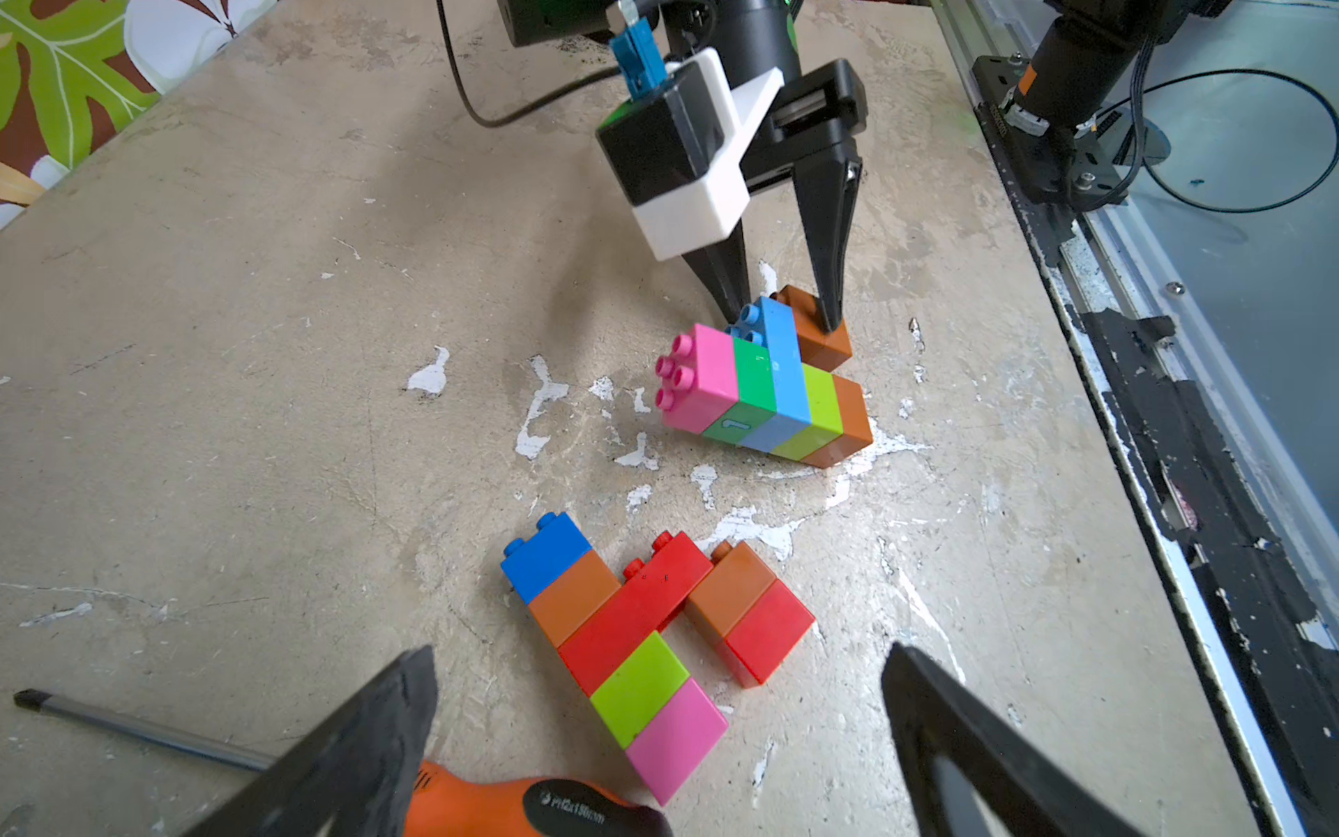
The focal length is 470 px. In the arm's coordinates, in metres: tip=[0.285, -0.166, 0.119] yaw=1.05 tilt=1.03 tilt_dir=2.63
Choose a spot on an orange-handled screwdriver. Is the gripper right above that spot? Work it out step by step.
Orange-handled screwdriver: pixel (453, 806)
Going straight down, the gripper lands at: (666, 696)
Error right in the image: about -0.070 m
Error up in the image: about -0.030 m
Image right, in the arm's axes = (cos(yaw), sin(yaw)) = (cos(1.05), sin(1.05)) = (0.498, 0.867)
Image up, in the arm's axes = (-sin(yaw), cos(yaw)) = (-0.867, 0.498)
Move = error right * image right + error up * image up = -0.070 * (0.498, 0.867) + (-0.030) * (-0.867, 0.498) = (-0.009, -0.076) m
Goal = tip + move = (0.285, -0.166) + (-0.009, -0.076) = (0.276, -0.242) m
Distance to move = sqrt((-0.009)^2 + (-0.076)^2) = 0.077 m
Lined up (within 0.02 m)? 0.077 >= 0.02, so no
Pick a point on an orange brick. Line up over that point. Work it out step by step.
Orange brick: pixel (583, 588)
Going straight down, the gripper lands at: (666, 696)
Error right in the image: about -0.032 m
Error up in the image: about 0.034 m
Image right, in the arm's axes = (cos(yaw), sin(yaw)) = (cos(1.05), sin(1.05)) = (0.498, 0.867)
Image up, in the arm's axes = (-sin(yaw), cos(yaw)) = (-0.867, 0.498)
Move = error right * image right + error up * image up = -0.032 * (0.498, 0.867) + 0.034 * (-0.867, 0.498) = (-0.045, -0.011) m
Goal = tip + move = (0.285, -0.166) + (-0.045, -0.011) = (0.240, -0.177) m
Distance to move = sqrt((-0.045)^2 + (-0.011)^2) = 0.046 m
Already lined up (within 0.02 m)? 0.046 >= 0.02, so no
